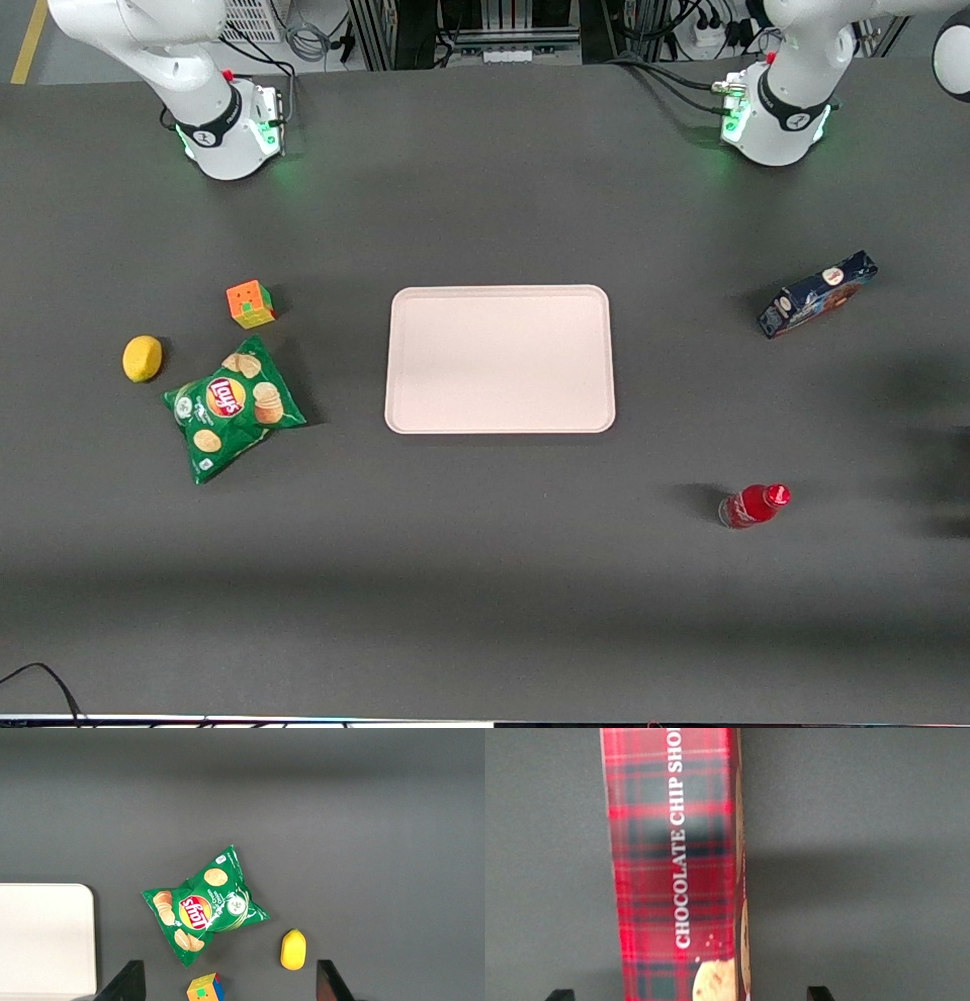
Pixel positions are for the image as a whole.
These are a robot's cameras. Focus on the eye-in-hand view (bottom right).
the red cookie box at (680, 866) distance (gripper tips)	6.4 cm
